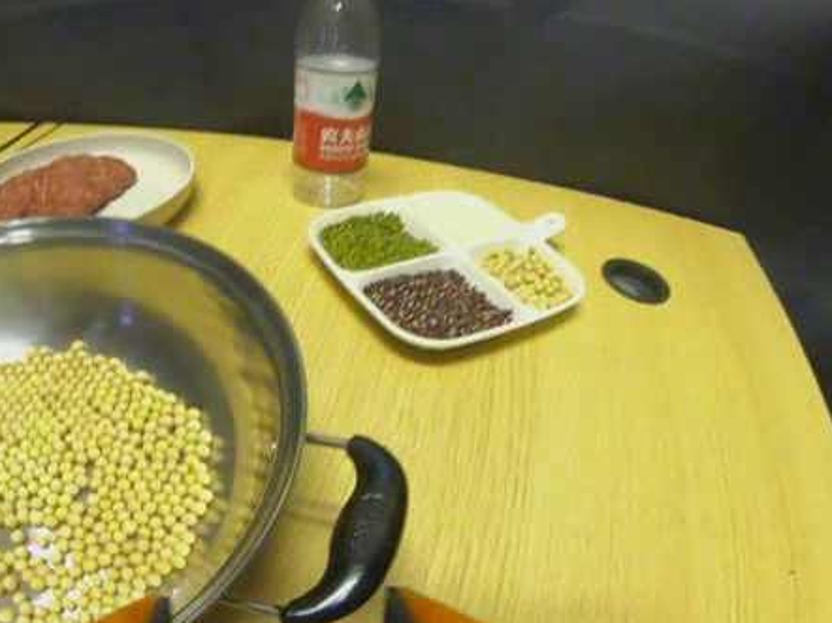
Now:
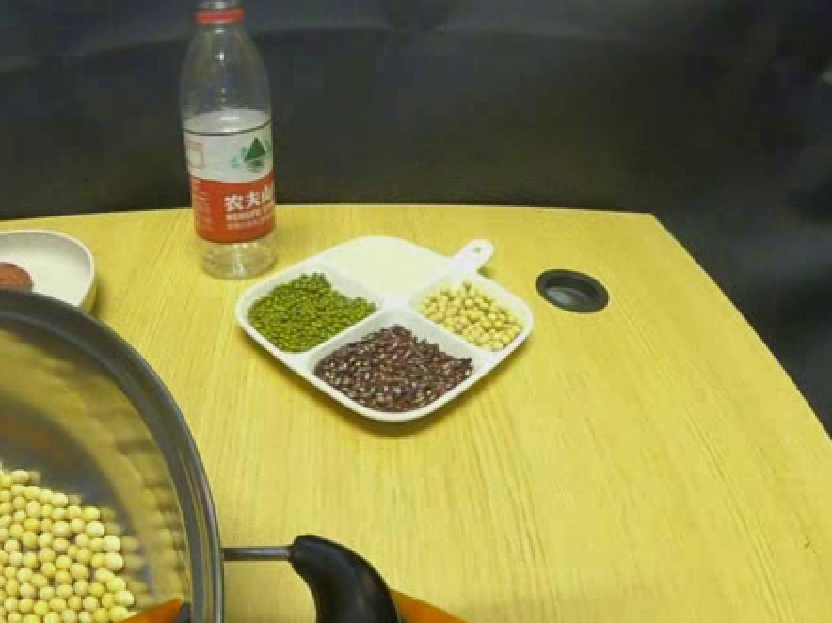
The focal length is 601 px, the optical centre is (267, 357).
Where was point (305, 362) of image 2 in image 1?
[358, 281]
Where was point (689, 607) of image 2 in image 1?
[653, 592]
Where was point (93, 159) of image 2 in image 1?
[216, 87]
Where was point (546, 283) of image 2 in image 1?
[613, 269]
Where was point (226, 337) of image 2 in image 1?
[295, 252]
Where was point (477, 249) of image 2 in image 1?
[550, 221]
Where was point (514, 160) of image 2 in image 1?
[611, 153]
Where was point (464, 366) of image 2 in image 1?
[503, 315]
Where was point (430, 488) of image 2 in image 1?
[438, 414]
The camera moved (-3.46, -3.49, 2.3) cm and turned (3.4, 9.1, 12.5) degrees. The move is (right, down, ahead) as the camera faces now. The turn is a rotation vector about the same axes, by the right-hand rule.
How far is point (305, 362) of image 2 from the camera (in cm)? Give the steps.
Match in image 1: (358, 281)
Lens distortion: too large to triangulate
Depth by eye ≈ 33.0 cm
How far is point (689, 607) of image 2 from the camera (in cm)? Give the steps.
Match in image 1: (653, 592)
Lens distortion: too large to triangulate
Depth by eye ≈ 20.2 cm
